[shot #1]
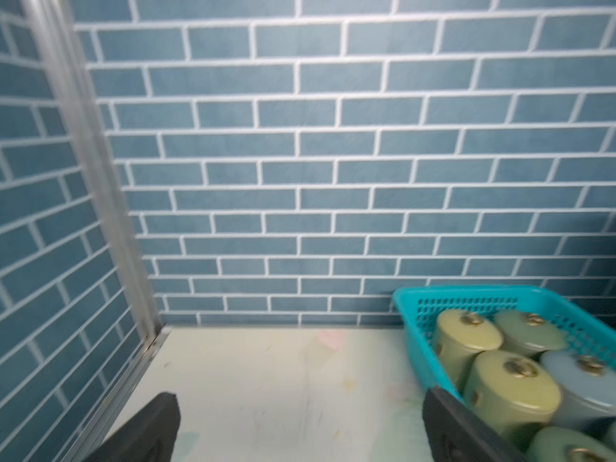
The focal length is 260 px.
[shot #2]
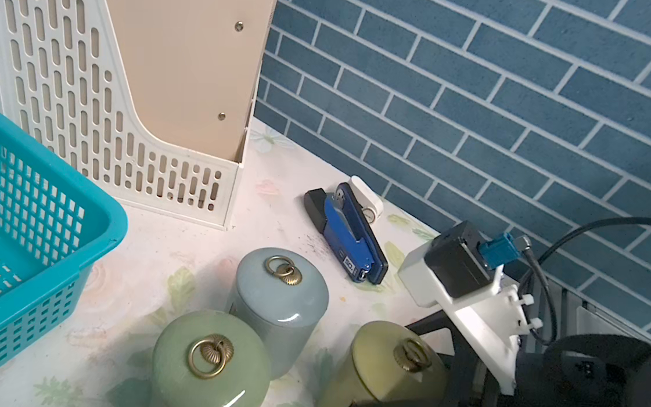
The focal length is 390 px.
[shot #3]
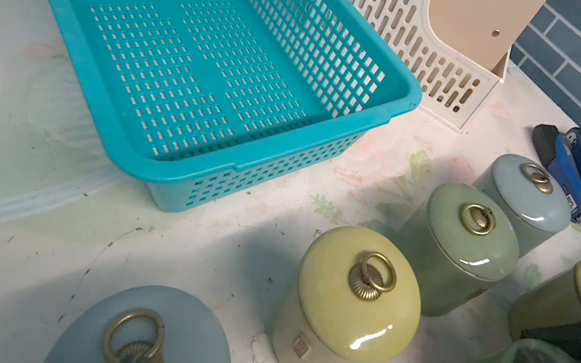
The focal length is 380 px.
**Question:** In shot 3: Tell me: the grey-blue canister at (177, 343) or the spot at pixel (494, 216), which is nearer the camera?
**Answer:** the grey-blue canister at (177, 343)

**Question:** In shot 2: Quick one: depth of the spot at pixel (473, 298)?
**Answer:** 22.7 cm

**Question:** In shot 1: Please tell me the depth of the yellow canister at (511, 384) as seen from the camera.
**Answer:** 28.9 cm

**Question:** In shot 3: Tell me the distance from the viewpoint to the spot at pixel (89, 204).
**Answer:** 31.5 cm

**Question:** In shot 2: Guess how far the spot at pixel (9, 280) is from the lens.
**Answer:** 30.4 cm

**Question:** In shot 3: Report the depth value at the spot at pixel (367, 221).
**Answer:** 36.9 cm

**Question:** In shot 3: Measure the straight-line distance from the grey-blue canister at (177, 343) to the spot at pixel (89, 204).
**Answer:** 17.2 cm

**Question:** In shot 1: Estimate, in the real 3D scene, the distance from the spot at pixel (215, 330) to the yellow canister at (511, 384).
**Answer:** 46.2 cm

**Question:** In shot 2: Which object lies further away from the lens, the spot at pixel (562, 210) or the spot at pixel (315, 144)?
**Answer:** the spot at pixel (315, 144)

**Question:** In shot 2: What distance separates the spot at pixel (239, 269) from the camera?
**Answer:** 31.0 cm

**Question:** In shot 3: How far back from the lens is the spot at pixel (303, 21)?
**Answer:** 42.5 cm

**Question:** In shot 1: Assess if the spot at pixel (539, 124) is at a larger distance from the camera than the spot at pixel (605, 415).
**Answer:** yes

